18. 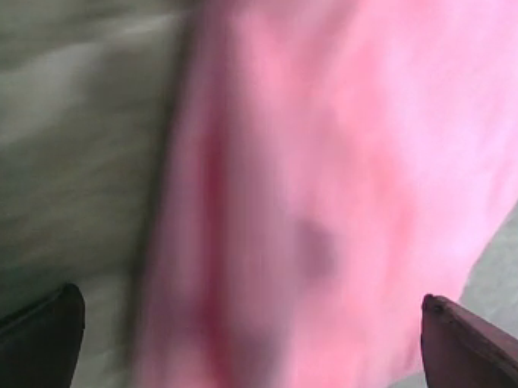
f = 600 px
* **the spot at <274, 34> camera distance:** 13 centimetres
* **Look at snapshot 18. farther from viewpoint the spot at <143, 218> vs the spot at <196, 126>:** The spot at <143, 218>
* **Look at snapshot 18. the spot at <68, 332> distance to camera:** 14 centimetres
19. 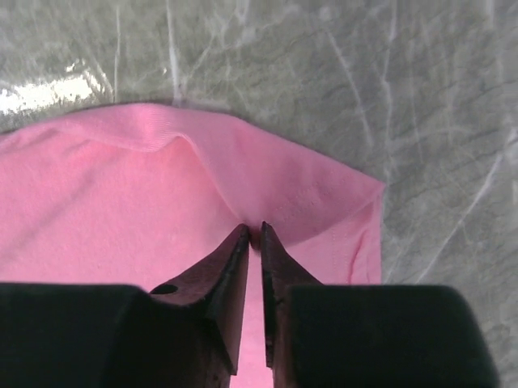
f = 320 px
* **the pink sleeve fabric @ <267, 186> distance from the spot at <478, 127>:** 12 centimetres
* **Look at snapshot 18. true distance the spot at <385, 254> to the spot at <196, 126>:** 11 centimetres
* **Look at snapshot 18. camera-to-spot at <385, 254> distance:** 22 centimetres
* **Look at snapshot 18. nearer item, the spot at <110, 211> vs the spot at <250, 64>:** The spot at <250, 64>
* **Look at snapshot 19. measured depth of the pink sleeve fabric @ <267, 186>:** 15 centimetres
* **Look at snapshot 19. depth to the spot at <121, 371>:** 4 centimetres
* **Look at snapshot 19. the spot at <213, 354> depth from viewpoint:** 9 centimetres
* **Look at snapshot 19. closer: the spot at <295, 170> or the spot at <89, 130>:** The spot at <89, 130>
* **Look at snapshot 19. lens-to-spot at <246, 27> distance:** 13 centimetres
